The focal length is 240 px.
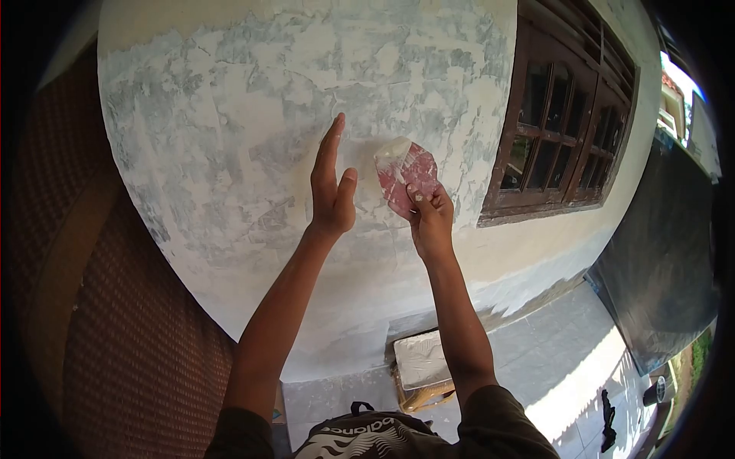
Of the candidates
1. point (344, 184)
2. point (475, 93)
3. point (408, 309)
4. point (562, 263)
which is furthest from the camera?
point (562, 263)

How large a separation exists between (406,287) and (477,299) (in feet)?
1.579

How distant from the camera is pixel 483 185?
0.565 metres

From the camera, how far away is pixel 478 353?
32.3 cm

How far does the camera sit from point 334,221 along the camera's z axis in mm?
294

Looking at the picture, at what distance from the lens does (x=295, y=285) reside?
0.989ft

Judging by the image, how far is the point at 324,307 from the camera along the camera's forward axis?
0.769 meters

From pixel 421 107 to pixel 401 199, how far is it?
0.203 metres

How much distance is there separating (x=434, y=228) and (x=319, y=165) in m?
0.181

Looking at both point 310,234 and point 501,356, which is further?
point 501,356

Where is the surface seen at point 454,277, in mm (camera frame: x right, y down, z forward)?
(134, 65, 339)

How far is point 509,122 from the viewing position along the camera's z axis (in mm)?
486

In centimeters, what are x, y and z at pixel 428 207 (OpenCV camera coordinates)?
(8.8, -4.0, 33.0)

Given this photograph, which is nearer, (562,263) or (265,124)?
(265,124)

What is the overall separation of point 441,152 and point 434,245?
0.832 ft

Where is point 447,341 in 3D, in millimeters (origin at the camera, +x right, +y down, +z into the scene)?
(136, 181, 354)

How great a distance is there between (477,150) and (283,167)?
1.431ft

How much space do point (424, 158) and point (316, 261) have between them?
0.228 m

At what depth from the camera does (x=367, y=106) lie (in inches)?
14.94

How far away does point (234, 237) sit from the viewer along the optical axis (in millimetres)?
497

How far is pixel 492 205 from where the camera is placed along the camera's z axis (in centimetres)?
66.9

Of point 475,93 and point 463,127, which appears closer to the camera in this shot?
point 475,93

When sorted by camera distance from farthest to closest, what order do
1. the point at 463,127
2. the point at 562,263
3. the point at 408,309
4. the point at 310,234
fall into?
the point at 562,263 > the point at 408,309 > the point at 463,127 > the point at 310,234
